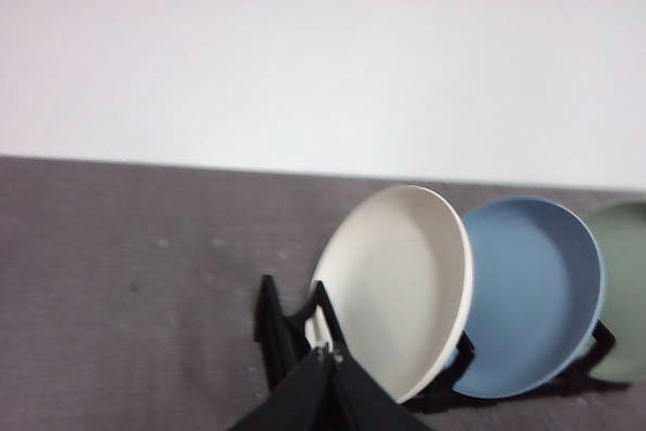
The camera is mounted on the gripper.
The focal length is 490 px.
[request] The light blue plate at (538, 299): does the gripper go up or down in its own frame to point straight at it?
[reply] To aim directly at the light blue plate at (538, 299), the end effector must shift, in its own frame, down.
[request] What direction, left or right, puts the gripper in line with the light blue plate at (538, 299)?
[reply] To reach the light blue plate at (538, 299), the hand has to go right.
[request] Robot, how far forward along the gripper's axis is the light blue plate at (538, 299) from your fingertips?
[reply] Only counting the approach direction, the light blue plate at (538, 299) is forward of the fingertip plane by 297 mm.
